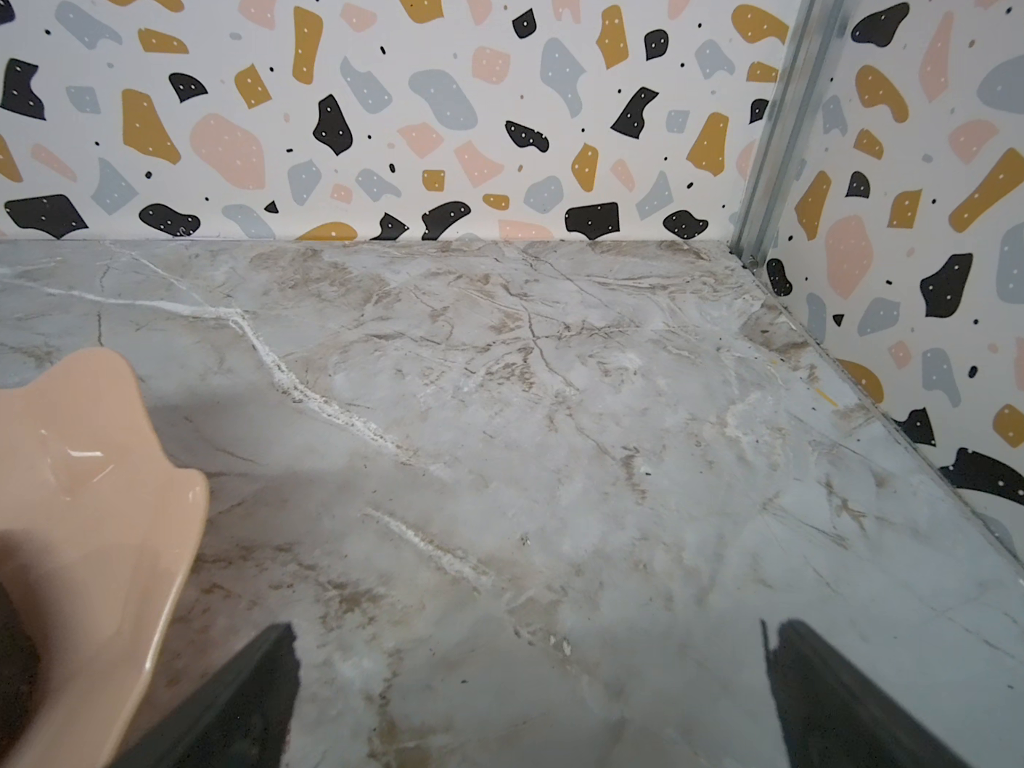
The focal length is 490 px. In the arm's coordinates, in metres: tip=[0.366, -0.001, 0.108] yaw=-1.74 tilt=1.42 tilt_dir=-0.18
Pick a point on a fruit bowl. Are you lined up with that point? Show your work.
Fruit bowl: at (36, 474)
Where the gripper would land if lowered vertically: below the picture
Error right in the picture: about -0.197 m
Error up in the picture: about 0.086 m
Picture right, in the arm's axes = (cos(yaw), sin(yaw)) = (cos(-1.74), sin(-1.74)) = (-0.168, -0.986)
Picture up, in the arm's axes = (-sin(yaw), cos(yaw)) = (0.986, -0.168)
Move = error right * picture right + error up * picture up = -0.197 * (-0.168, -0.986) + 0.086 * (0.986, -0.168) = (0.118, 0.180) m
Target = tip + move = (0.366, -0.001) + (0.118, 0.180) = (0.484, 0.179) m
Distance to move = sqrt(0.118^2 + 0.180^2) = 0.215 m
Lined up (within 0.02 m)? 0.215 >= 0.02, so no
